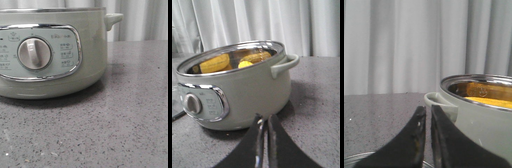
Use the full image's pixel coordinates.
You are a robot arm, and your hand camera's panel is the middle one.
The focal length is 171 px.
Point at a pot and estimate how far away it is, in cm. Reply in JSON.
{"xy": [239, 84], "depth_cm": 29.1}
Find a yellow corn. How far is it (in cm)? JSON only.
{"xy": [215, 63], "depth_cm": 46.1}
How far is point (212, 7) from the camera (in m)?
0.875
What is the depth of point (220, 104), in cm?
30.0
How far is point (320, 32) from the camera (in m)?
0.645
